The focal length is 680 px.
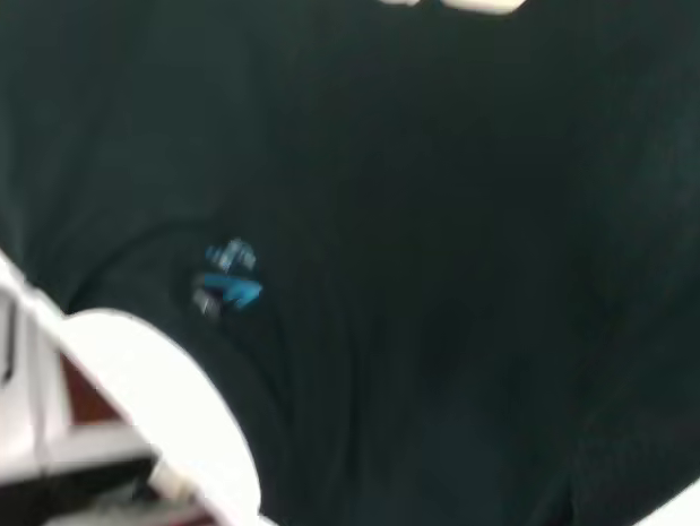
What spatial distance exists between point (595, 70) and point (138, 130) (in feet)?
0.723

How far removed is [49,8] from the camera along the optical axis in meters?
0.392

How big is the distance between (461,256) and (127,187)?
18.3 cm

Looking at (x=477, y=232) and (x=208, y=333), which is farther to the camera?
(x=208, y=333)

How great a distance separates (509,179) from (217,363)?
0.151 metres

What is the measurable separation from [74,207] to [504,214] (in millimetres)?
236

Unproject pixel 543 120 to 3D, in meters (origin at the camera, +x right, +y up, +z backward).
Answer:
(0.068, 0.050, -0.240)

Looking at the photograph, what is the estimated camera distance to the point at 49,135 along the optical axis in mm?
383

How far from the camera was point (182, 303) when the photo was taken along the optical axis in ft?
1.058

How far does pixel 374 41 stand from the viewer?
0.904 feet

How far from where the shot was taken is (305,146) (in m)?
0.290

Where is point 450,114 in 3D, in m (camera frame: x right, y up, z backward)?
(0.038, 0.056, -0.257)

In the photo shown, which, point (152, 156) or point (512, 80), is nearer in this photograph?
point (512, 80)

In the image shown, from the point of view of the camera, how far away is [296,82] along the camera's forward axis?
0.295m

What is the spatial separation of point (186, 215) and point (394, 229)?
0.362 feet

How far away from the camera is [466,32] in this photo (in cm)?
25.5

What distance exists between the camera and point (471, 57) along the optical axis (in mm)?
254

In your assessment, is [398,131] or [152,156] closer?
[398,131]

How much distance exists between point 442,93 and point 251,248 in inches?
4.18

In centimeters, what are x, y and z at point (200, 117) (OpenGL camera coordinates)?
(-7.0, 6.8, -32.3)

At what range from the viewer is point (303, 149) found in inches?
11.45
